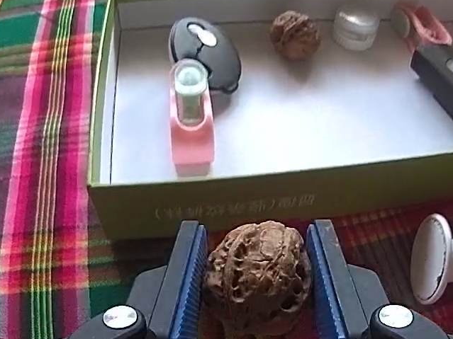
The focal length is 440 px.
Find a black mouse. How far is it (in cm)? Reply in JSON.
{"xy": [205, 52], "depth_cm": 21.2}
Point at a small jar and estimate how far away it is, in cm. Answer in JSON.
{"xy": [356, 27], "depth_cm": 24.7}
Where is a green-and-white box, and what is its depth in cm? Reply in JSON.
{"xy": [326, 194], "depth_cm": 15.9}
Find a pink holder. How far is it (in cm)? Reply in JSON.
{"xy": [193, 123], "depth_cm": 17.8}
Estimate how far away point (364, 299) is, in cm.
8.6
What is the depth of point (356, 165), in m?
0.15
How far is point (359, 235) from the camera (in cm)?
17.2
